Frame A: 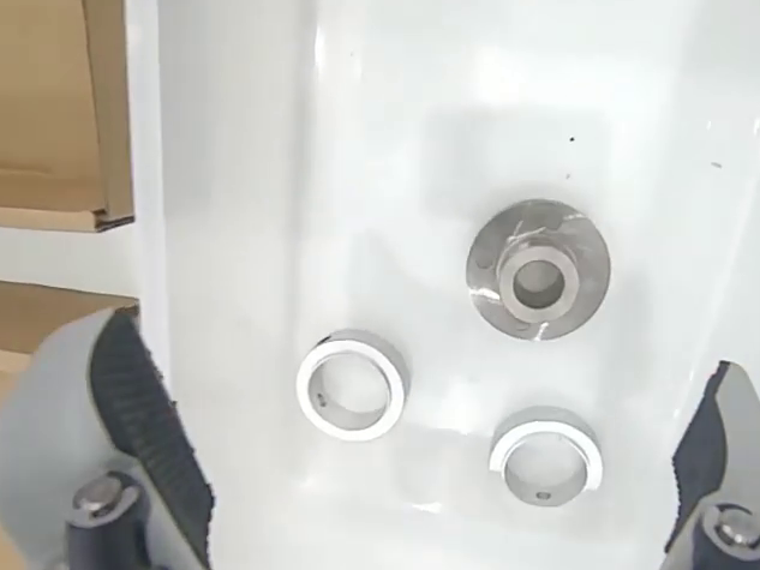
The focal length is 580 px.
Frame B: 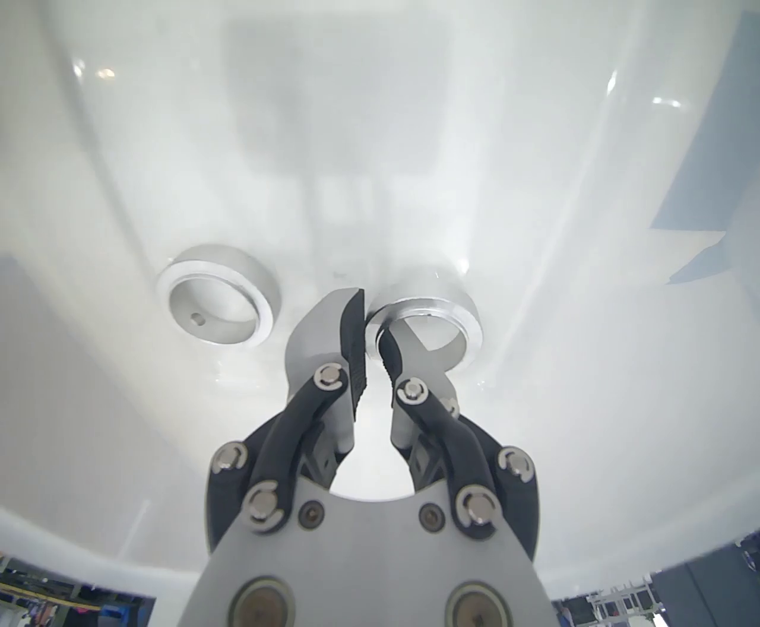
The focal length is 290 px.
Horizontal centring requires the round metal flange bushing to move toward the right.
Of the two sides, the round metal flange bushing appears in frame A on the right.
